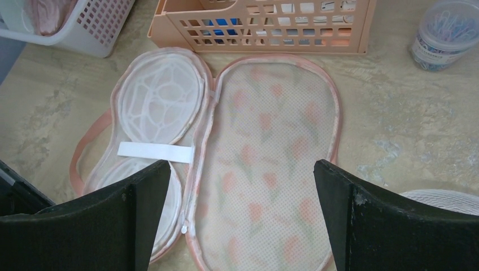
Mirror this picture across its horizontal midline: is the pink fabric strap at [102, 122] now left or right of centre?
Left
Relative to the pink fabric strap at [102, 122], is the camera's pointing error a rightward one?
Yes
